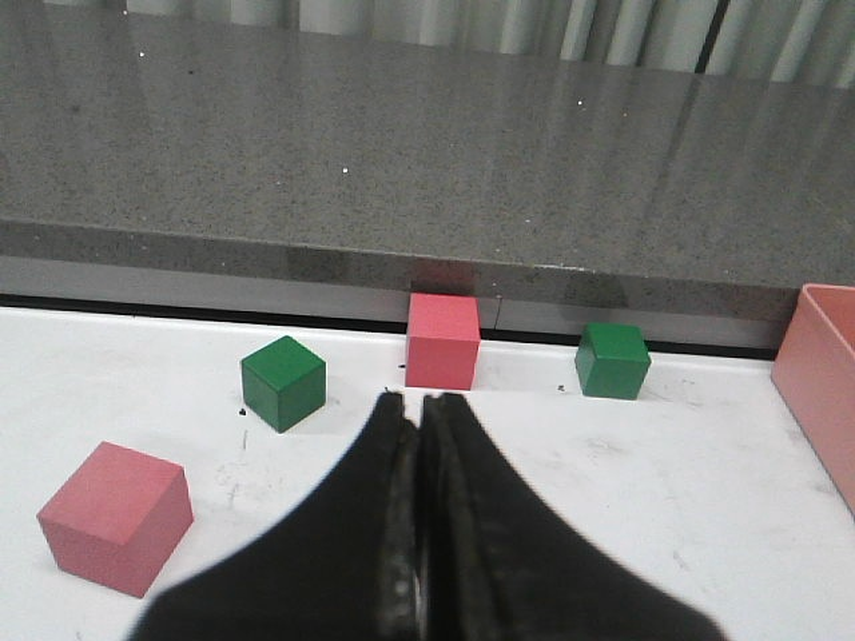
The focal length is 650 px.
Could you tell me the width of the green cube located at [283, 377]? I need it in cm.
7.0 cm.
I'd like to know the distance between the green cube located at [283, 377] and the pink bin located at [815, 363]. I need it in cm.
44.5 cm.
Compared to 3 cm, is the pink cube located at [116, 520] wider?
Yes.
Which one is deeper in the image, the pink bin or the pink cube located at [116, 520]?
The pink bin.
